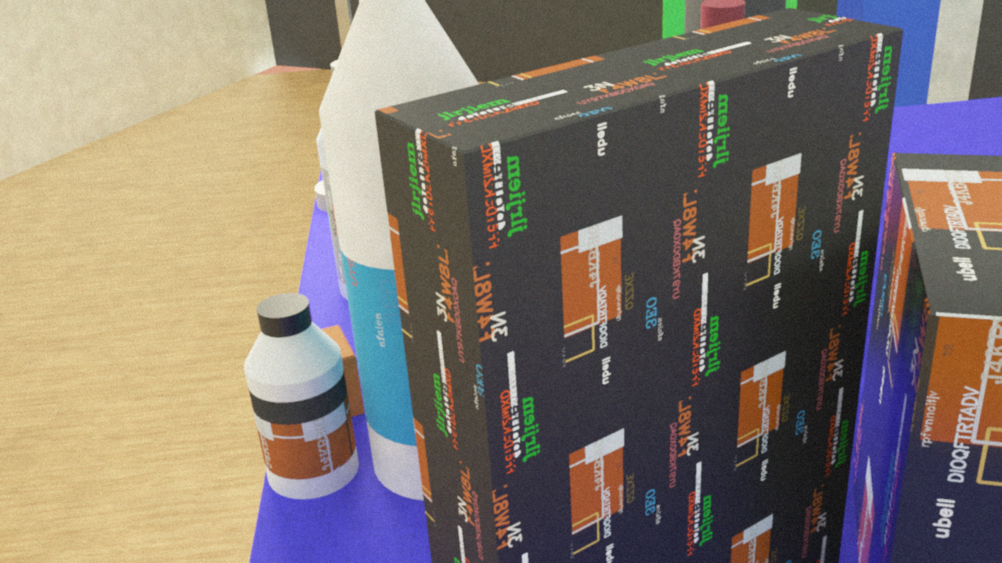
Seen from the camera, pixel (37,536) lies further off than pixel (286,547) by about 1.44 metres.
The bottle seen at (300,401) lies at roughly 0.57 metres from the camera.
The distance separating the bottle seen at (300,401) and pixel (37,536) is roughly 1.71 metres.
